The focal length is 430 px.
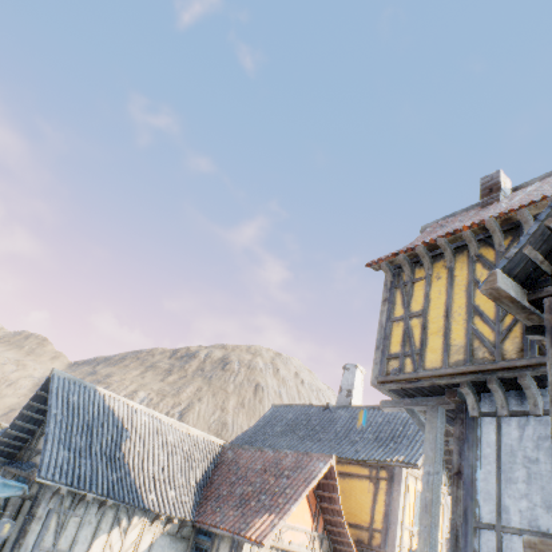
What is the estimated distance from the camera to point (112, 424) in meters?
13.5

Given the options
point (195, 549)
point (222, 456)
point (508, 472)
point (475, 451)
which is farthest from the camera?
point (222, 456)

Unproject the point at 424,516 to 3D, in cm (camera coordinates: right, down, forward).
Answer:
(268, 440, 761)

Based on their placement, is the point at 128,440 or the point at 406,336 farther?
the point at 128,440

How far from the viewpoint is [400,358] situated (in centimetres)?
887

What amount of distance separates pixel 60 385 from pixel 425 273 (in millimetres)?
11194

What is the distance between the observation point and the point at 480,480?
23.1ft

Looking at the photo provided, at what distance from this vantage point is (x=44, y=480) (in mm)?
10263

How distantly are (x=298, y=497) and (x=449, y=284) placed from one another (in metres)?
7.98

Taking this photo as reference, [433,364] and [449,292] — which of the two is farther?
[449,292]

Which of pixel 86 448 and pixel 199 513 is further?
pixel 199 513

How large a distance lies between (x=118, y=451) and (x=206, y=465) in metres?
3.96

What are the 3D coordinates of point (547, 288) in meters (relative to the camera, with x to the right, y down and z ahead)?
(3.33, 0.18, 5.42)

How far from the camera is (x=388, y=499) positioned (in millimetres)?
15374

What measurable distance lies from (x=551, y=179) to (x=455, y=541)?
785 cm

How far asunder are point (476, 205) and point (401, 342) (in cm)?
553

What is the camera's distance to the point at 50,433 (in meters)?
11.3

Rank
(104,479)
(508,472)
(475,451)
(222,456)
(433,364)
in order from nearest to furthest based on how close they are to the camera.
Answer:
(508,472), (475,451), (433,364), (104,479), (222,456)

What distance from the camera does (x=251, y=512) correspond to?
41.3ft

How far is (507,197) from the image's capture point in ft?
36.4

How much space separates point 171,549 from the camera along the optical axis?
1276cm

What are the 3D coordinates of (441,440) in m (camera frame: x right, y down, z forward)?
(3.23, 3.26, 8.33)

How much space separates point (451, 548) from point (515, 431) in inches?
88.4
